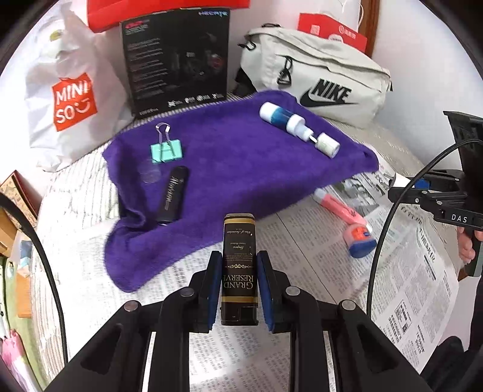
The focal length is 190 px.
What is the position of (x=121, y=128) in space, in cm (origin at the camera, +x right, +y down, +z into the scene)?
(-24.0, -16.6, 29.6)

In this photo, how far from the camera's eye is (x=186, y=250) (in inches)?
6.50

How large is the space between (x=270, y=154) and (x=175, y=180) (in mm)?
136

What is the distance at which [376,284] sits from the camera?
0.144m

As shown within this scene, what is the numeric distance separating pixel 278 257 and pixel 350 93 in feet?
1.264

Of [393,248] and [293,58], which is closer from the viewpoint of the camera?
[393,248]

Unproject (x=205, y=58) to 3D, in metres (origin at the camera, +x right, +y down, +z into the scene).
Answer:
(-0.067, -0.302, 0.277)

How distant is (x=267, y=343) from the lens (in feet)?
0.397

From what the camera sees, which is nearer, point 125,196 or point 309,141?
point 125,196

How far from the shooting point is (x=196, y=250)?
0.563ft

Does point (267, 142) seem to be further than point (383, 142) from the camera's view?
No

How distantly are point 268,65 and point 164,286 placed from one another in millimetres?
414

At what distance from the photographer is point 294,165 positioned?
24.2 centimetres

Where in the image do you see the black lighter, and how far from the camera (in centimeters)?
(239,266), 11.3 centimeters

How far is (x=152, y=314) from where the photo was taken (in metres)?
0.067

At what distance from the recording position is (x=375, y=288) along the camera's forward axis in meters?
0.142

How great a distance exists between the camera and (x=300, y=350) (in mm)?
46

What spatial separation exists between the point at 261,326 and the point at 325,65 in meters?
0.457
